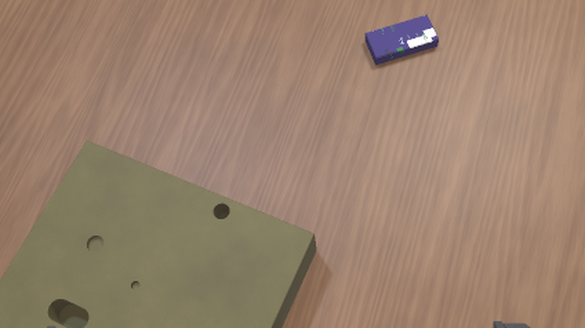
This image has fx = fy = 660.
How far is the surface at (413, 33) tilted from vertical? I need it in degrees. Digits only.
90
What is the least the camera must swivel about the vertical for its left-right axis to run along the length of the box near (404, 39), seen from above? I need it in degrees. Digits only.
17
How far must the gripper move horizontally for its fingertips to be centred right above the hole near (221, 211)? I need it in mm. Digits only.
172
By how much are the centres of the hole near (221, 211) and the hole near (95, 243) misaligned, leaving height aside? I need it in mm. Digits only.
103
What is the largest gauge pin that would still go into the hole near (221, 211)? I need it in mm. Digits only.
14
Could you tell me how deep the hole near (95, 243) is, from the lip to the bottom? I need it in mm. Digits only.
4
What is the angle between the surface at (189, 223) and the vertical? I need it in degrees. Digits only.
90
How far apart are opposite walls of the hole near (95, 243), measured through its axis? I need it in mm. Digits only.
14
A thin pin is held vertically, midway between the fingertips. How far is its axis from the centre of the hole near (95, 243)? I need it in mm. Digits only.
220
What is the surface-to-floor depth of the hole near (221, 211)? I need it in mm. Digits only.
23
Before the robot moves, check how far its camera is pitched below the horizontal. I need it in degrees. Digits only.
67
